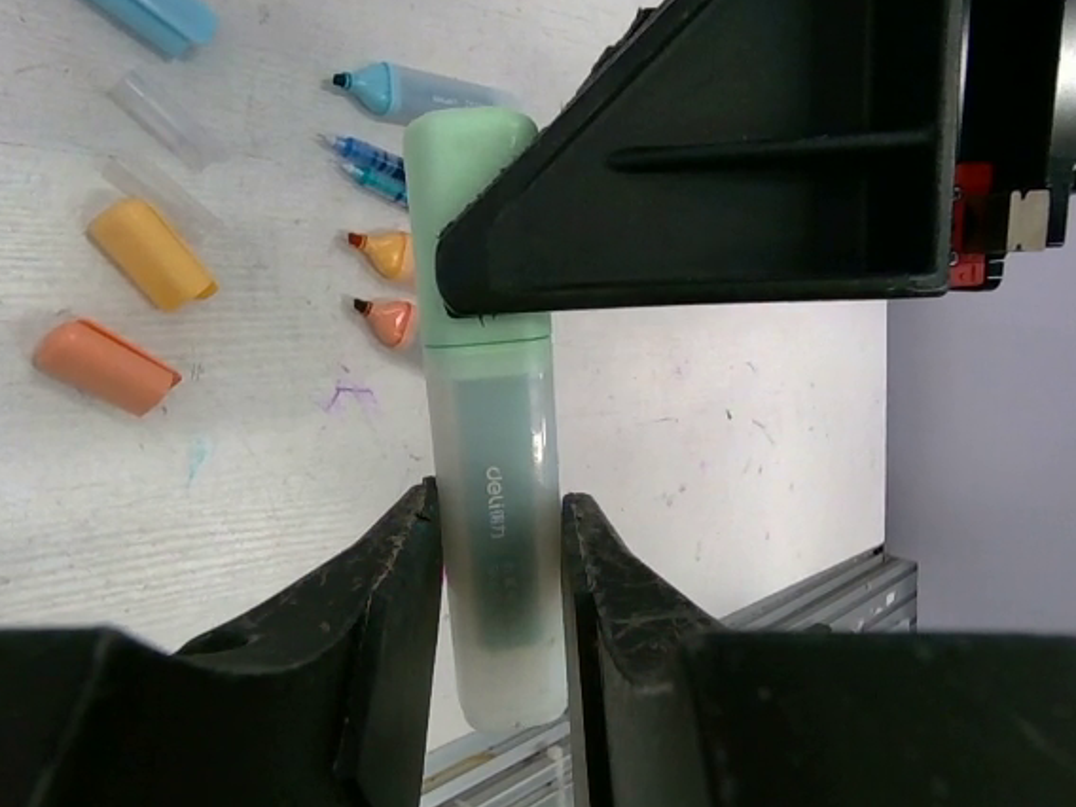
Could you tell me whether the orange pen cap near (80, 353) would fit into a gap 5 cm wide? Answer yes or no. Yes.
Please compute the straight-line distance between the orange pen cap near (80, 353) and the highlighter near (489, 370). Approximately 19.2 cm.
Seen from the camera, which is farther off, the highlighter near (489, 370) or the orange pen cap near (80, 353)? The orange pen cap.
